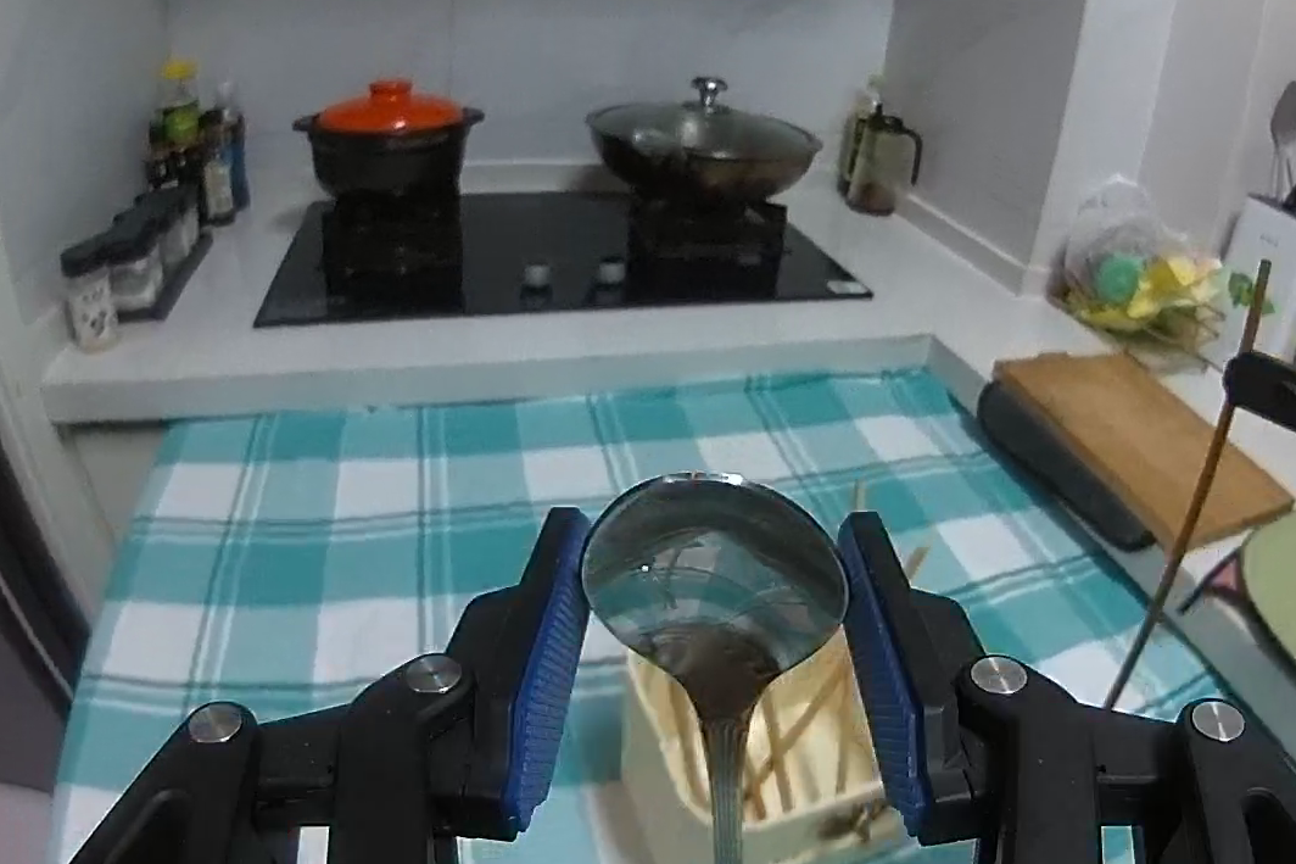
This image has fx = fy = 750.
- nearer item, the teal checked tablecloth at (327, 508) vs the wok: The teal checked tablecloth
- the wok max extent: 11.9 inches
- nearer the camera, the metal spoon or the stove: The metal spoon
- distance from the metal spoon at (713, 594) to the wok at (703, 149): 32.7 inches
- more remote of the cream utensil holder and the orange-lidded pot: The orange-lidded pot
